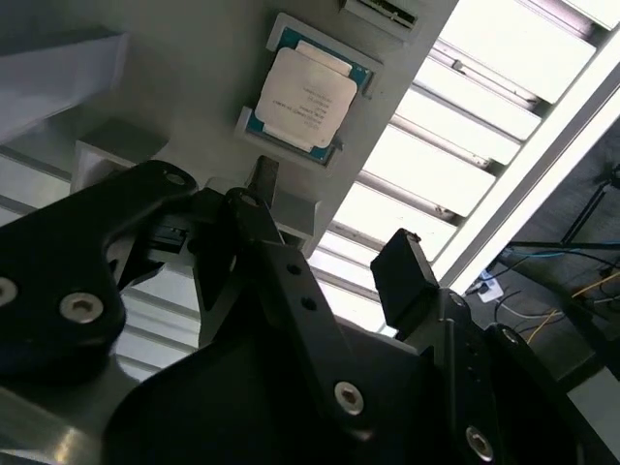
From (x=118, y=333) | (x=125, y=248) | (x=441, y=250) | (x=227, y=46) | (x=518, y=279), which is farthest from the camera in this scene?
(x=518, y=279)

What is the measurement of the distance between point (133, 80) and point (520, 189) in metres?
0.234

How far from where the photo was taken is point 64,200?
8.0 centimetres

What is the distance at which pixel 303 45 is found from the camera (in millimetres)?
181

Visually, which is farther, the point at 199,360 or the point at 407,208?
the point at 407,208

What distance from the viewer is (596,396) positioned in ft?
4.646

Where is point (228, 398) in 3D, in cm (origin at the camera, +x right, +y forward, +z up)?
(-1.3, 6.3, -2.8)

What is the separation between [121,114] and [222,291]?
16.1 cm

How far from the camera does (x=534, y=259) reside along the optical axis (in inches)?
47.93

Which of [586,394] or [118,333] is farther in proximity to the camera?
[586,394]

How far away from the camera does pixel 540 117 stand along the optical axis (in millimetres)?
215

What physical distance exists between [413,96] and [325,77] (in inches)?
2.14

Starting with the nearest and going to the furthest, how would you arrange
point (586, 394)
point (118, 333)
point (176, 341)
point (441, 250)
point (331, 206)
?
1. point (118, 333)
2. point (331, 206)
3. point (441, 250)
4. point (176, 341)
5. point (586, 394)

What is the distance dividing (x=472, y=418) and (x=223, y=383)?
4.6cm

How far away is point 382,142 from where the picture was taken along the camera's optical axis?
223 mm

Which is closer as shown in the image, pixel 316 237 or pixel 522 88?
pixel 522 88

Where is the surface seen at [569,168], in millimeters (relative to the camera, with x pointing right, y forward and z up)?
(155, 226, 37)

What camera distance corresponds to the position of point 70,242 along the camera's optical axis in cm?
7.0

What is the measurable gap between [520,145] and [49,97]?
0.779 feet

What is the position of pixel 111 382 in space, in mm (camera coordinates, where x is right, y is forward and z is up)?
(-31, 60, -24)

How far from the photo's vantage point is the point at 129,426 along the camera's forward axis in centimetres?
5.4

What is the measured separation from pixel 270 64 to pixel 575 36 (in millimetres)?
156

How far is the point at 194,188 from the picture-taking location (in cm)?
10.6
